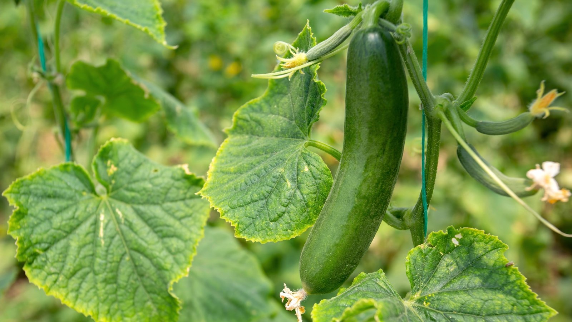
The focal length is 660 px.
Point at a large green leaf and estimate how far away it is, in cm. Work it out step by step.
Pixel: (273, 159)
Endpoints: (252, 240), (307, 23)
Apparent size = sqrt((307 - 252)^2 + (240 - 23)^2) = 224 px
Physical size ≈ 14.8 cm
Depth = focal length * physical size / apparent size = 660 * 14.8 / 224 = 43.6 cm
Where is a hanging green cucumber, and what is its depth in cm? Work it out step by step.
Pixel: (359, 161)
Endpoints: (327, 292), (389, 33)
Apparent size = sqrt((389 - 327)^2 + (292 - 33)^2) = 266 px
Physical size ≈ 15.3 cm
Depth = focal length * physical size / apparent size = 660 * 15.3 / 266 = 38.0 cm
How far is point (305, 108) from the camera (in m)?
0.449
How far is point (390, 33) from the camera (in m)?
0.379
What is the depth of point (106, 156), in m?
0.529
